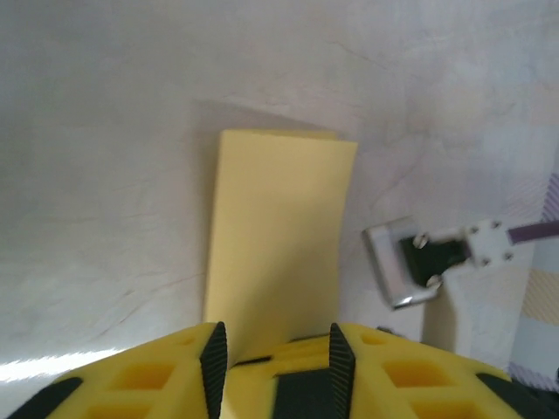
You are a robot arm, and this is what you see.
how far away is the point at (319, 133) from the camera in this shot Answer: 199 mm
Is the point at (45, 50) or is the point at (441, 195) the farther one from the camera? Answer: the point at (441, 195)
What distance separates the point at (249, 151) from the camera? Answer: 169 mm
